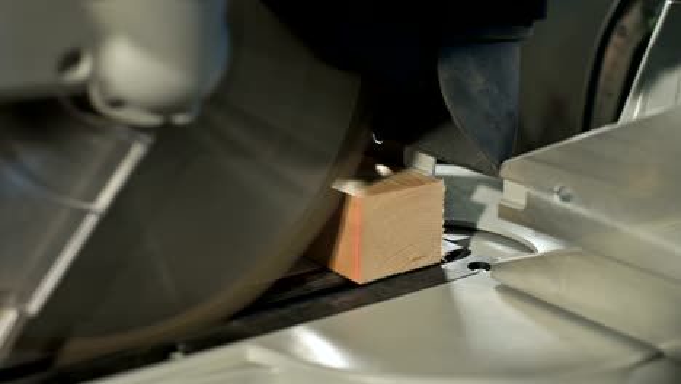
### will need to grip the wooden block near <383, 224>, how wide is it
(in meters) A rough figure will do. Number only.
0.08

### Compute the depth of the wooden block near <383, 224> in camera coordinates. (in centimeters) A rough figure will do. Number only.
113

